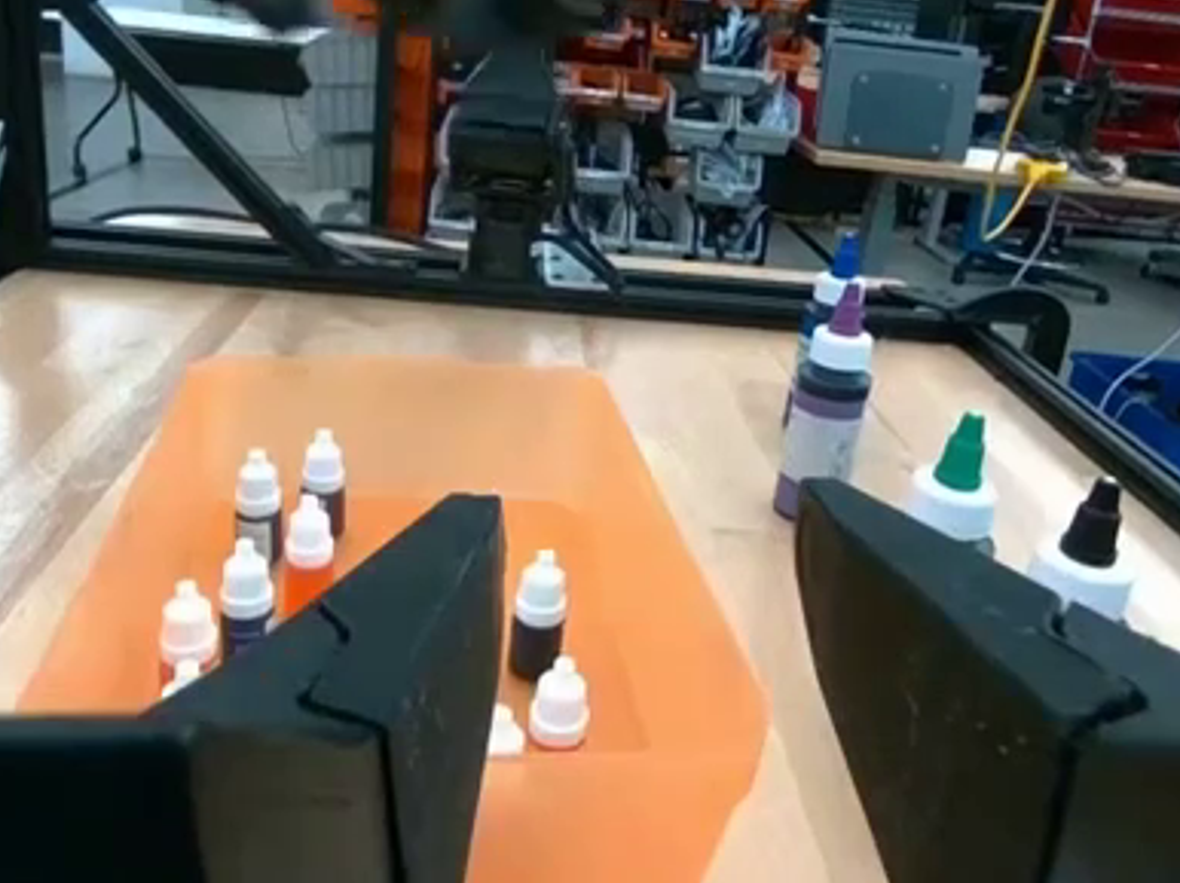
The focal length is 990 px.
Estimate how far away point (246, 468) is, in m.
0.40
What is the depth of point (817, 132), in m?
2.22
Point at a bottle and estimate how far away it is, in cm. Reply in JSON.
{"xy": [952, 499], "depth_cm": 32.1}
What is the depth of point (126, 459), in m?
0.48
